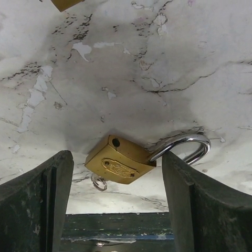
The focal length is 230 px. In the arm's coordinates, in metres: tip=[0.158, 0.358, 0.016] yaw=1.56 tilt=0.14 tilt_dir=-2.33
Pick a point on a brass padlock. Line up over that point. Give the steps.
Brass padlock: at (118, 161)
Spot straight below the gripper: (116, 156)
Gap right in the picture ≈ 0.002 m
Gap up in the picture ≈ 0.002 m
Picture right, in the arm's axes = (cos(yaw), sin(yaw)) = (cos(1.56), sin(1.56)) = (0.011, 1.000)
Picture up, in the arm's axes = (-sin(yaw), cos(yaw)) = (-1.000, 0.011)
Move = gap right × picture right + gap up × picture up = 0.002 × (0.011, 1.000) + 0.002 × (-1.000, 0.011) = (-0.002, 0.002) m
Target = tip + move = (0.158, 0.358) + (-0.002, 0.002) = (0.156, 0.360) m
Distance to move = √((-0.002)² + 0.002²) = 0.003 m
Already lined up (within 0.02 m)? 0.003 < 0.02, so yes
